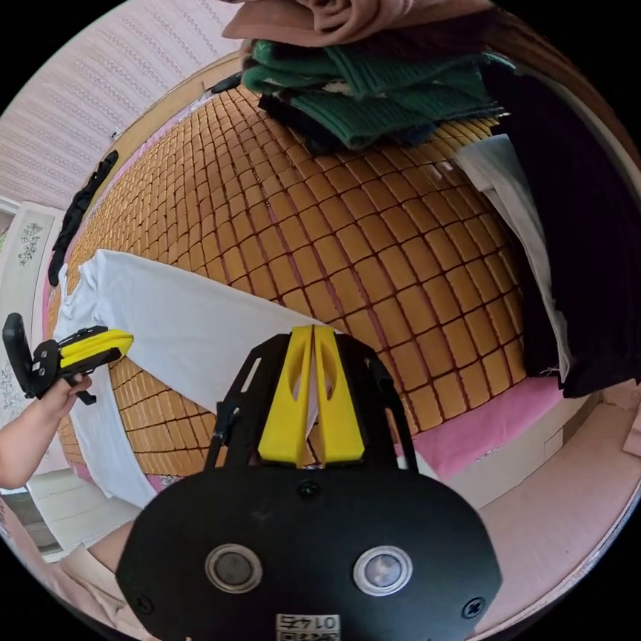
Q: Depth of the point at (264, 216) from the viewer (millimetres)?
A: 211
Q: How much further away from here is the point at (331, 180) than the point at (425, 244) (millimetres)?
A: 29
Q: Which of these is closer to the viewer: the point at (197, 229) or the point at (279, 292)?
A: point at (279, 292)
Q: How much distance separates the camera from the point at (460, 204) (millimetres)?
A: 166
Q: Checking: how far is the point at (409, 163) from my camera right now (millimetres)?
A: 183
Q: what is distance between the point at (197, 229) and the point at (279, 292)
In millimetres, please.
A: 163
